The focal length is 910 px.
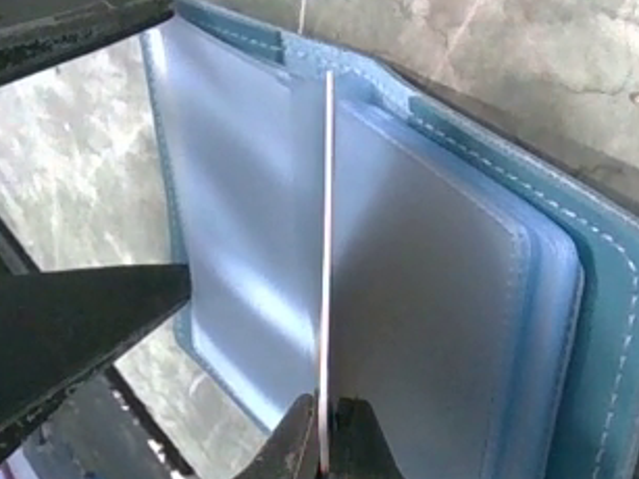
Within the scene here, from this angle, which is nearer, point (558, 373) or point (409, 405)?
point (558, 373)

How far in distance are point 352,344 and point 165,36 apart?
0.085m

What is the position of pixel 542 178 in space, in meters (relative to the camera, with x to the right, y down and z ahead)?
(0.028, -0.008, 0.113)

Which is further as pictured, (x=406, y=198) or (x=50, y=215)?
(x=50, y=215)

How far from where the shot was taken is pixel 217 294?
0.228 metres

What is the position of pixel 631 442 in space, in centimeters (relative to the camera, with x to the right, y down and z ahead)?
(4.0, 2.6, 11.2)

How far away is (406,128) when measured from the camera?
14.2 centimetres

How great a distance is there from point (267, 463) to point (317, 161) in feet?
0.206

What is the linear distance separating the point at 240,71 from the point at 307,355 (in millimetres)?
60

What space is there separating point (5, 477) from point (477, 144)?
1.496 ft

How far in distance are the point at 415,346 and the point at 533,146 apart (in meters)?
0.038

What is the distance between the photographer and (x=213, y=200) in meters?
0.210

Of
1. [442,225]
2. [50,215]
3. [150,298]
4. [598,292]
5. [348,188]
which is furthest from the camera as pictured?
[50,215]

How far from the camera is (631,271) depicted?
0.339 feet

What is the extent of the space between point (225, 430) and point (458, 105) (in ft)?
0.474

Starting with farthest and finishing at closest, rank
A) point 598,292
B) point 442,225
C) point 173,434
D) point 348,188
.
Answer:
point 173,434, point 348,188, point 442,225, point 598,292

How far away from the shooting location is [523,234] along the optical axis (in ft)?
0.379

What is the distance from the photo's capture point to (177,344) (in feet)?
0.901

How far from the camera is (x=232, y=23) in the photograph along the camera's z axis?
18.2 cm

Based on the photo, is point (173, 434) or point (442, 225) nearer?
point (442, 225)

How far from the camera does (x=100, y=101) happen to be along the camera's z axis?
275 mm

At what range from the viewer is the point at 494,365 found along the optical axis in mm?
131

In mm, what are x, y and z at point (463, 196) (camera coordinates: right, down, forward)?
(20, -6, 125)
